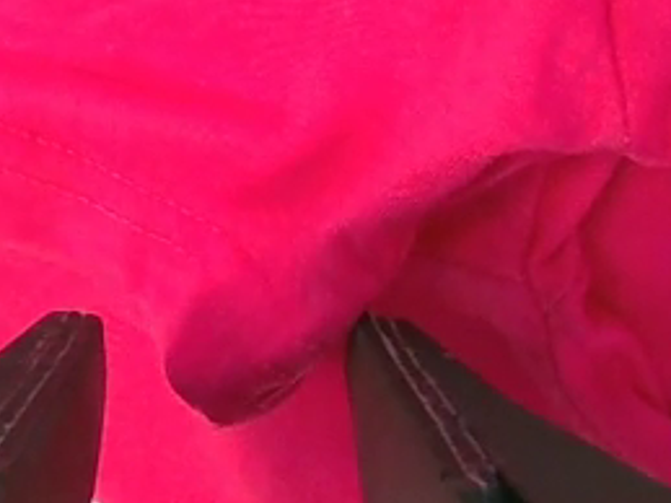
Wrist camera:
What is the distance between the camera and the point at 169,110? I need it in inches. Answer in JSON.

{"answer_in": 6.4}

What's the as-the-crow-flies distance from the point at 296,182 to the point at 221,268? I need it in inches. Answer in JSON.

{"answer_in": 0.7}

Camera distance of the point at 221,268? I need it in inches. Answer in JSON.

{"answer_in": 6.2}

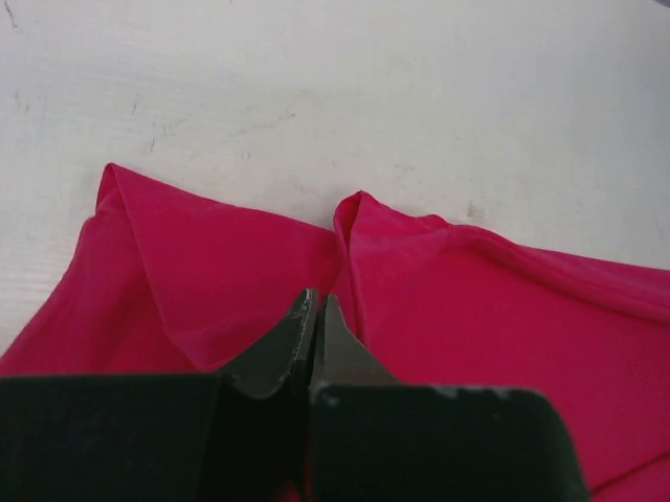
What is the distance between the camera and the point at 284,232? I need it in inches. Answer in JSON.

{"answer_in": 9.5}

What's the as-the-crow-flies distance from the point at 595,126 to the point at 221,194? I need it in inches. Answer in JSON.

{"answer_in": 13.2}

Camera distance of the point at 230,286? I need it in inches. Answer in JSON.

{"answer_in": 8.9}

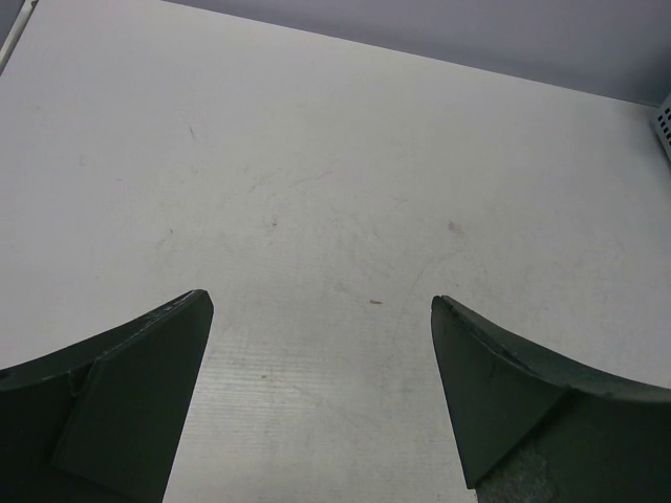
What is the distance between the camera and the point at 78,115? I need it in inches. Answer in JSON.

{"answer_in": 16.1}

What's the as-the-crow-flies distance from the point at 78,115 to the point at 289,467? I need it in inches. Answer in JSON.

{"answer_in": 15.3}

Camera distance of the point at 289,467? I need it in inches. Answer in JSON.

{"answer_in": 12.7}

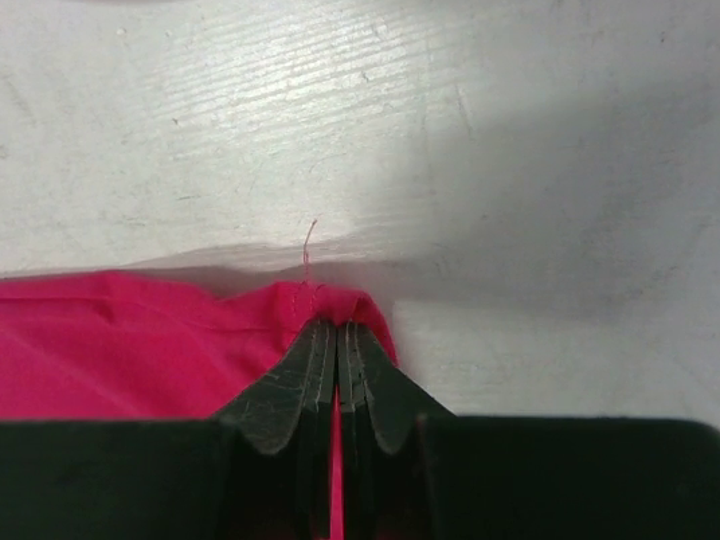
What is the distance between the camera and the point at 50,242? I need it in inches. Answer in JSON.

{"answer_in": 7.1}

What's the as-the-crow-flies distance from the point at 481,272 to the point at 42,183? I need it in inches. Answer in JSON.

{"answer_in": 5.8}

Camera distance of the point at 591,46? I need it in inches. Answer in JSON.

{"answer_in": 5.1}

